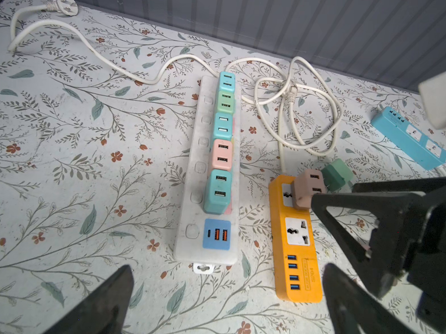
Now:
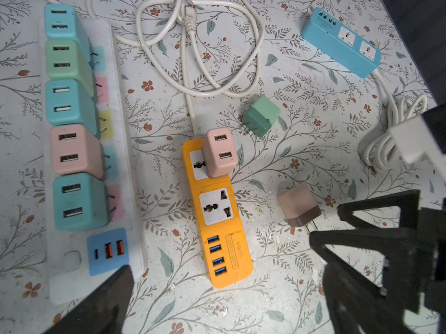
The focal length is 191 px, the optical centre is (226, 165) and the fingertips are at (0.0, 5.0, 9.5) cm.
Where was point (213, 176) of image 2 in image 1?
[299, 205]
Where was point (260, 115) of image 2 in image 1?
[336, 173]
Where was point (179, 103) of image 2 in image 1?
[272, 147]
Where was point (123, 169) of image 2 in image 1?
[235, 180]
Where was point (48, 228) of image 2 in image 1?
[184, 202]
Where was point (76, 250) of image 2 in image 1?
[196, 224]
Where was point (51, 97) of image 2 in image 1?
[217, 121]
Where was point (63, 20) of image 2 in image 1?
[229, 81]
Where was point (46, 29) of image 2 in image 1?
[220, 84]
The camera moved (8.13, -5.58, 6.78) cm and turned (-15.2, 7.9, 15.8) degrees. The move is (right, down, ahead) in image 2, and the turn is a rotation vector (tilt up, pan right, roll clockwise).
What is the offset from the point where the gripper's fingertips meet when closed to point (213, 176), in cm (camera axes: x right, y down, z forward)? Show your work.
Match in image 1: (299, 205)
Lens distortion: small
Without the rotation = (299, 205) rotated by (15.2, -7.9, -15.8) degrees = (271, 137)
Parallax in x = 271 − 213 = 58 px
Pixels from centre = 271 − 226 = 45 px
Depth = (focal length × move right − pixels from centre × move ahead) / parallax = (191 × 8.13 − 45 × 6.78) / 58 = (1552.83 − 305.1) / 58 = 1247.73 / 58 = 21.5 cm
Right of the camera = (x − centre x) × depth / focal length = (213 − 226) × 21.5 / 191 = -1.5 cm
Down from the camera = (y − centre y) × depth / focal length = (176 − 165) × 21.5 / 191 = 1.2 cm
Offset = (right, down, depth) − fingertips = (-1.5, 1.2, 21.5) − (0.0, 5.0, 9.5) = (-1.5, -3.8, 12.0) cm
If I closed now, would that point be between the fingertips? no
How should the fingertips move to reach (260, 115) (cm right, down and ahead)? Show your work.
Match in image 1: (336, 173)
Lens distortion: small
Without the rotation = (336, 173) rotated by (15.2, -7.9, -15.8) degrees = (299, 97)
Parallax in x = 299 − 260 = 39 px
Pixels from centre = 299 − 226 = 73 px
Depth = (focal length × move right − pixels from centre × move ahead) / parallax = (191 × 8.13 − 73 × 6.78) / 39 = (1552.83 − 494.94) / 39 = 1057.89 / 39 = 27.1 cm
Right of the camera ≈ 4.7 cm
Down from the camera ≈ -6.8 cm
Offset = (right, down, depth) − fingertips = (4.7, -6.8, 27.1) − (0.0, 5.0, 9.5) = (4.7, -11.8, 17.6) cm
If I closed now, would that point be between the fingertips? no
